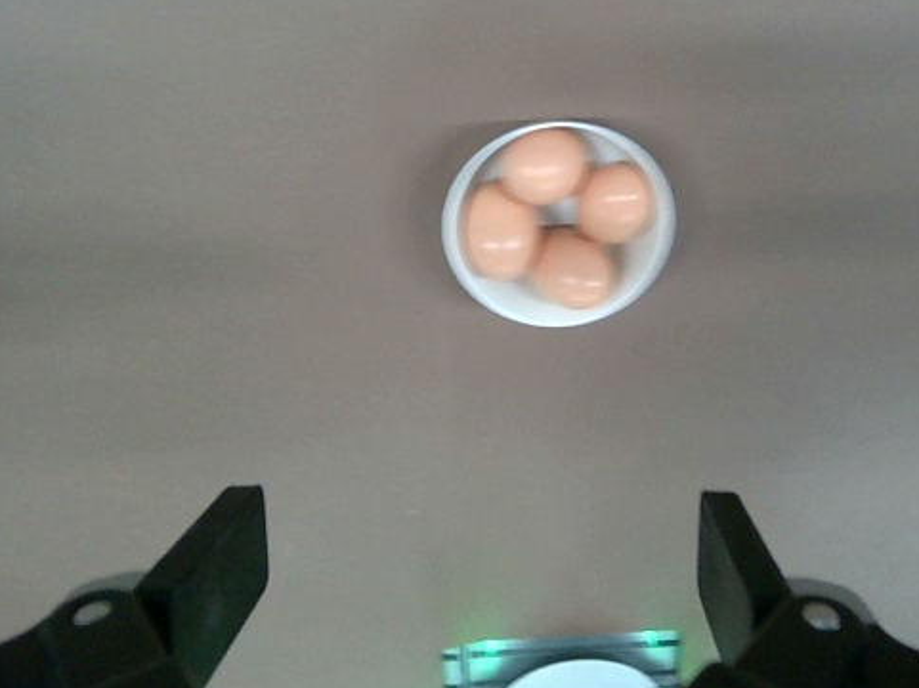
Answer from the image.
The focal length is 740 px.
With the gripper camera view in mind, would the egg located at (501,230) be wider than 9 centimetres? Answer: No.
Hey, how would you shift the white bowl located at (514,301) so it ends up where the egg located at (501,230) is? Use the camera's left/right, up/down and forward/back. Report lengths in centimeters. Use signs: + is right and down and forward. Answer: (-1, -4, -3)
